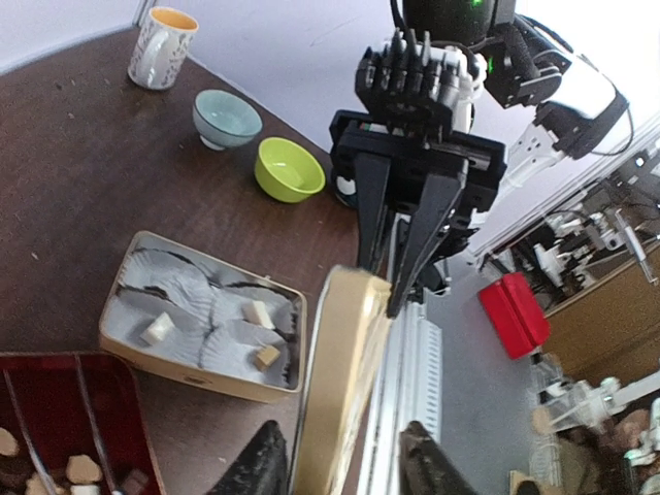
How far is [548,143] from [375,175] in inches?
14.73

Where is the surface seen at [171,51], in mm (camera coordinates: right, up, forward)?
(-254, 314, 423)

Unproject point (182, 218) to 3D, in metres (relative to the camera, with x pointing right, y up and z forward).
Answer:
(-0.190, 0.048, 0.391)

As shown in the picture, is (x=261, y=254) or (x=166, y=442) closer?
(x=166, y=442)

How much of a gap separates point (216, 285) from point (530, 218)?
28.52 inches

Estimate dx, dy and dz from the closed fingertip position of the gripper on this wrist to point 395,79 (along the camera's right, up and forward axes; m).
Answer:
(0.019, 0.115, 0.016)

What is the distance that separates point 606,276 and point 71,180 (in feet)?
11.347

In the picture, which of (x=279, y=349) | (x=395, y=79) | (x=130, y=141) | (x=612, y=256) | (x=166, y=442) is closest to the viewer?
(x=395, y=79)

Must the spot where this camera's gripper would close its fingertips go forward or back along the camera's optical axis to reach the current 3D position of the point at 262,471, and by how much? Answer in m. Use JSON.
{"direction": "back", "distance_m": 0.020}

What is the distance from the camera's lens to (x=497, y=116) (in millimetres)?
624

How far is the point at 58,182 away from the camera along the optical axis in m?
0.301

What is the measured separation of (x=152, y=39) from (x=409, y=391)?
637 millimetres

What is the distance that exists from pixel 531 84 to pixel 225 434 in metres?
0.390

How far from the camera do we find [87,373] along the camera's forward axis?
0.765 feet

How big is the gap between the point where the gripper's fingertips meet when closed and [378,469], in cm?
33.8

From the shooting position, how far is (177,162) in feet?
1.419

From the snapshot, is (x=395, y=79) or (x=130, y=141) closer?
(x=395, y=79)

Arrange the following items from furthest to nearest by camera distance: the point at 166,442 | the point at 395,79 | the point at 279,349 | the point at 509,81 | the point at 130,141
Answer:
the point at 130,141, the point at 279,349, the point at 166,442, the point at 509,81, the point at 395,79

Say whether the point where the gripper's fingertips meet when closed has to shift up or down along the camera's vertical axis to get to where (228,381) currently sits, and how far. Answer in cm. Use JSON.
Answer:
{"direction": "down", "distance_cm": 5.5}

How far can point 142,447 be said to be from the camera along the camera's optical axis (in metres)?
0.226

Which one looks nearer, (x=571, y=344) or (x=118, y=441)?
(x=118, y=441)

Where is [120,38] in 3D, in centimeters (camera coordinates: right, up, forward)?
(-42.5, 42.6, 49.1)

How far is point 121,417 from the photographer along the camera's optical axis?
9.23 inches

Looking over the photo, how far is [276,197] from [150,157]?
19.2 centimetres

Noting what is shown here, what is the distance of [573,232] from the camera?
1.176 metres

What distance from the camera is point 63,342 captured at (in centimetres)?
23.5

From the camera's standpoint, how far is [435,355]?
21.23 inches
